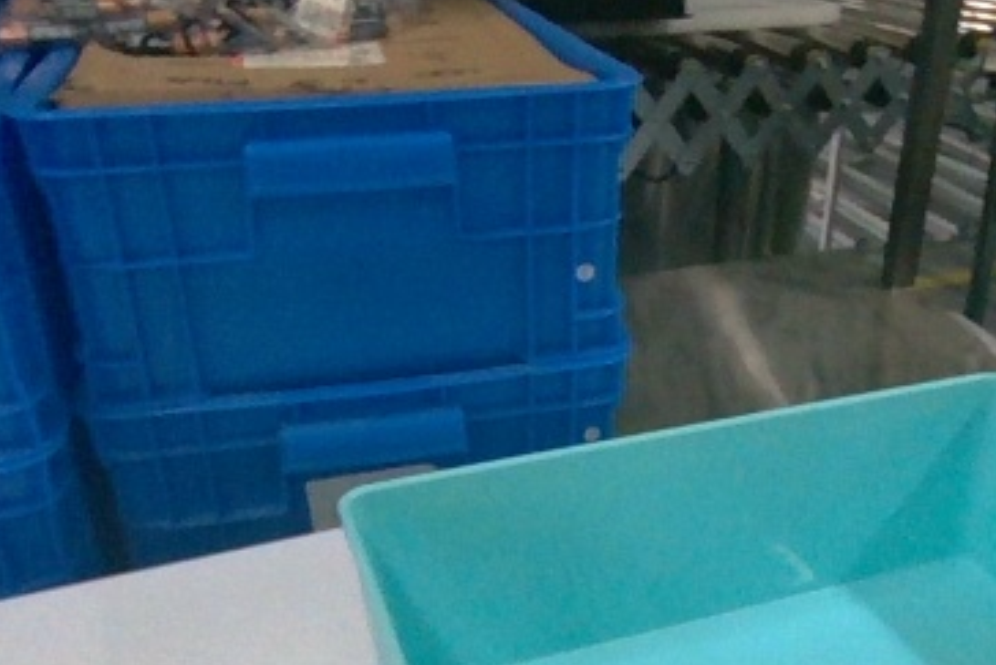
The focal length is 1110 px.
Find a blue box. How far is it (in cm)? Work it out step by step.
Pixel: (337, 239)
Endpoints: (60, 235), (617, 170)
Span in pixels = sqrt((617 - 60)^2 + (235 - 170)^2) = 561 px
Real span ≈ 29.2 cm
Distance = focal length * real span / span in pixels = 1110 * 29.2 / 561 = 57.8 cm
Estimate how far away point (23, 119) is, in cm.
51.4
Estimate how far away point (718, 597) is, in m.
0.51
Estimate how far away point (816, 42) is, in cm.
170.2
